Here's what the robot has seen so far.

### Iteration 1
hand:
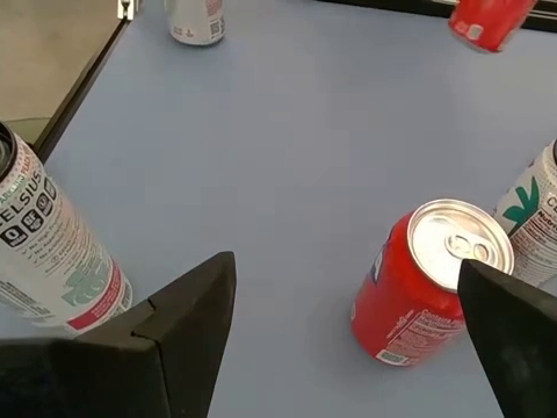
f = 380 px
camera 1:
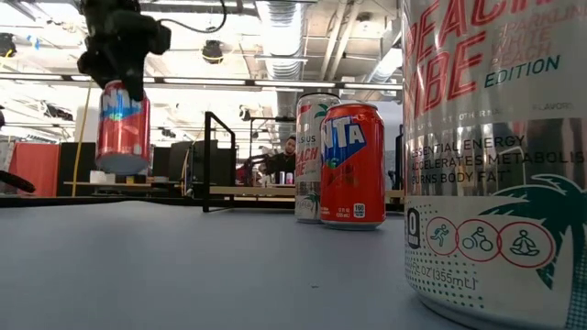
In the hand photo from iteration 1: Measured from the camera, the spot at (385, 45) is 48.9 cm away.
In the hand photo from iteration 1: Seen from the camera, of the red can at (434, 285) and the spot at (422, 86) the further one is the spot at (422, 86).

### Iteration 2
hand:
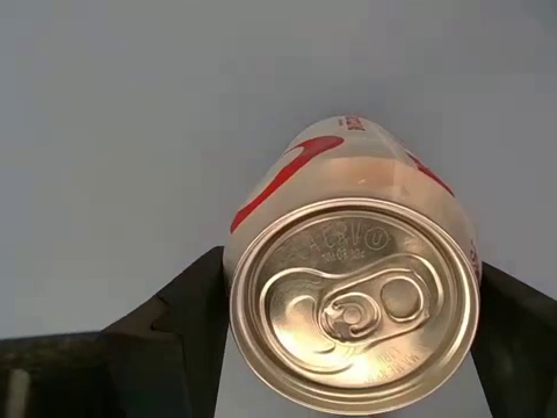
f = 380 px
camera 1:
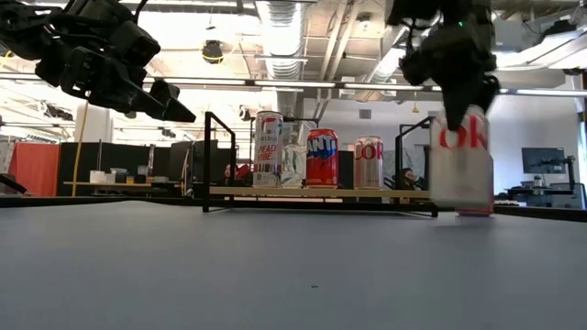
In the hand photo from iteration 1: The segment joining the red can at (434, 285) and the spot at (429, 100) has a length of 32.4 cm.
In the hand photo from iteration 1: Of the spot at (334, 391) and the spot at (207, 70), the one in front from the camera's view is the spot at (334, 391).
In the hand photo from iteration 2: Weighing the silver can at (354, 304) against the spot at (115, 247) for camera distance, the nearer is the silver can at (354, 304).
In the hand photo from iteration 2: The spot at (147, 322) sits 6.7 cm from the camera.
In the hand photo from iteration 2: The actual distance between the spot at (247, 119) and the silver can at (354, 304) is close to 13.7 cm.
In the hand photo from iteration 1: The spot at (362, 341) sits 26.0 cm from the camera.
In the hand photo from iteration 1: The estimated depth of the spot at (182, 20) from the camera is 43.8 cm.
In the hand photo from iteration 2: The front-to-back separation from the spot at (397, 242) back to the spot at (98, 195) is 15.0 cm.
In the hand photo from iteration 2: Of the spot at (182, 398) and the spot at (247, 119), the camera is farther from the spot at (247, 119).
